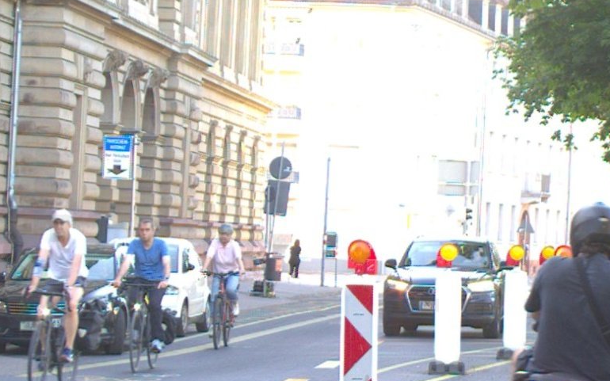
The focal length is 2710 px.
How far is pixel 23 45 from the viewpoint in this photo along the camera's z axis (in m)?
47.5

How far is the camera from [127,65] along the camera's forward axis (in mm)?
53273

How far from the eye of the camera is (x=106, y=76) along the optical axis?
51237mm

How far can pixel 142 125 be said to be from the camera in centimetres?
5681

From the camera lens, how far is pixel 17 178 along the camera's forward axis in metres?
48.2

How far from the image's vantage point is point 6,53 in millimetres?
46648

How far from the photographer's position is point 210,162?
65704 mm

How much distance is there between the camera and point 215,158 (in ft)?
216
